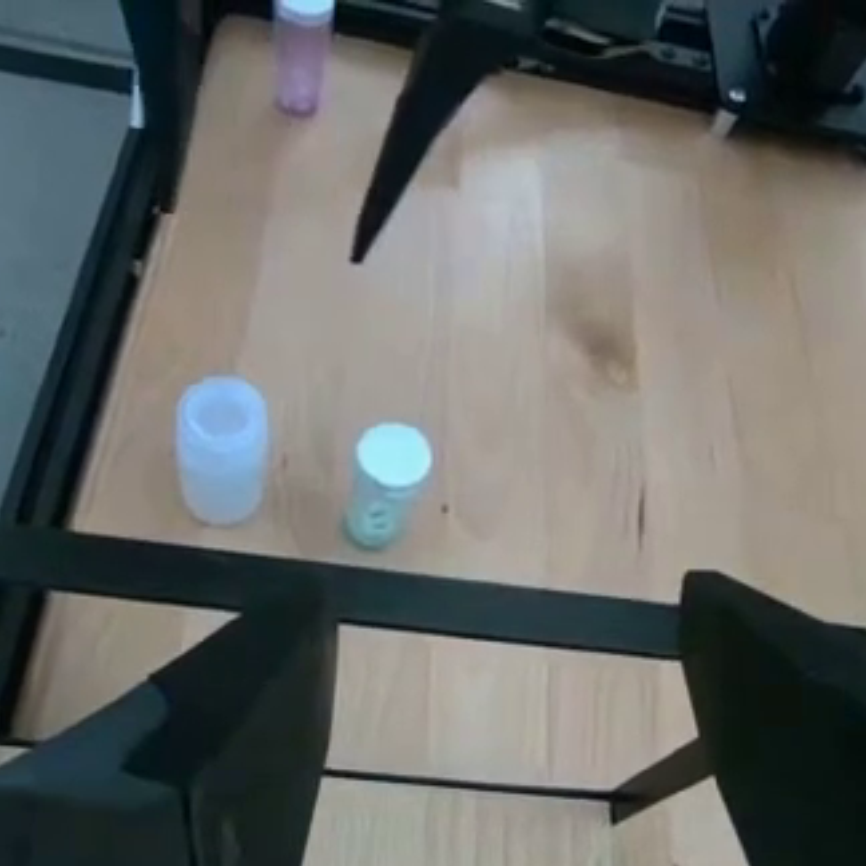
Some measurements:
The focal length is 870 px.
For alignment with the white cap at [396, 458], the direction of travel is left.
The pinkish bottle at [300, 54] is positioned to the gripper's left.
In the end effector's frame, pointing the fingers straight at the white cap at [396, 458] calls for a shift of 1.7 cm left and 4.5 cm down.
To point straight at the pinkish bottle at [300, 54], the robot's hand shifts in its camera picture up.
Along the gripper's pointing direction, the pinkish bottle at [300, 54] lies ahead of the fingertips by 39.1 cm.
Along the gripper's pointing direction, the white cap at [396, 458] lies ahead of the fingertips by 19.2 cm.
